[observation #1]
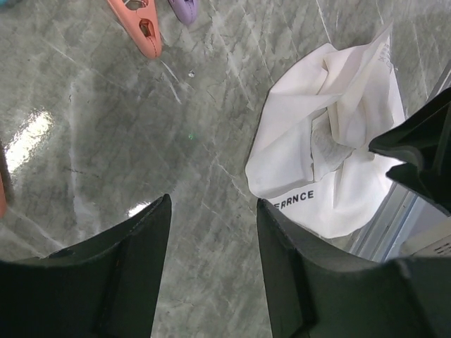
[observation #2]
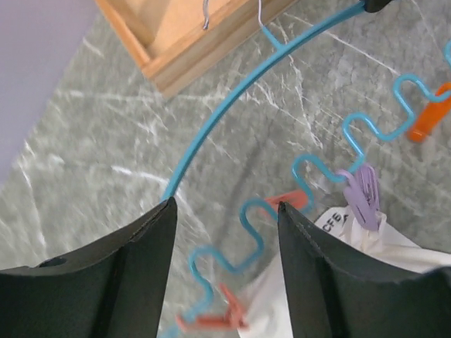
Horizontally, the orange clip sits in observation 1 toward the left.
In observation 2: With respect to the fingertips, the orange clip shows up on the right side of the frame.
